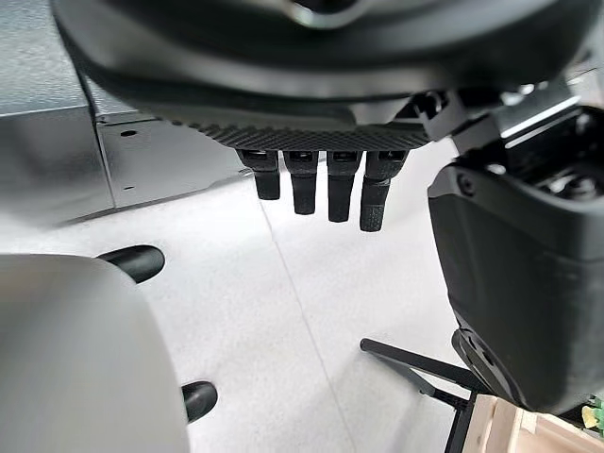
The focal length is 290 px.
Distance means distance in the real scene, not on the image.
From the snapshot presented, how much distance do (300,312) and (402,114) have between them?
2.085 feet

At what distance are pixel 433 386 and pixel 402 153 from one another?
88.8 cm

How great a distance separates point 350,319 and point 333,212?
0.61 m

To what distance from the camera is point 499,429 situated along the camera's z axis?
411 millimetres

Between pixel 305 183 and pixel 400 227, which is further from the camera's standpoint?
pixel 400 227

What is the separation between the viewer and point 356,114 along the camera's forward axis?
0.06 metres

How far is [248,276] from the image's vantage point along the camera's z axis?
0.61 meters

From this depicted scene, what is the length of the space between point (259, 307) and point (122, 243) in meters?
0.28

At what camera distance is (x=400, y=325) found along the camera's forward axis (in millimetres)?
829

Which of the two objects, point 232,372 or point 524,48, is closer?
point 524,48

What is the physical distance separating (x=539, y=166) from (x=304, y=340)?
66.1 centimetres

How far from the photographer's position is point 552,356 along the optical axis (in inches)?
2.40

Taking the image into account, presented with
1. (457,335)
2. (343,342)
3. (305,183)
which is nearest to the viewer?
(457,335)

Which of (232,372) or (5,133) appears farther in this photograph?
(232,372)

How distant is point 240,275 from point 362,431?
0.50 meters

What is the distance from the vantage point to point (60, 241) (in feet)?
1.53

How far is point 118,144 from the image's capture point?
0.23 m

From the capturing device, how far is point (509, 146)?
53 mm

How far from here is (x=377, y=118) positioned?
2.44 inches

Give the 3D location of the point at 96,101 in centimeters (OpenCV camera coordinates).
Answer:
(-13.5, -8.3, 17.7)

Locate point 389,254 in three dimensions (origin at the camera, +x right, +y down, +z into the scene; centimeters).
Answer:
(21.4, 5.2, 83.9)

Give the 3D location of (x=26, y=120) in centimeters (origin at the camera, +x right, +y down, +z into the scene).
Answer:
(-16.5, -6.6, 16.2)

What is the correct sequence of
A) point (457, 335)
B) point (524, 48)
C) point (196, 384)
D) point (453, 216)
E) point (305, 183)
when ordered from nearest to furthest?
point (524, 48)
point (453, 216)
point (457, 335)
point (305, 183)
point (196, 384)
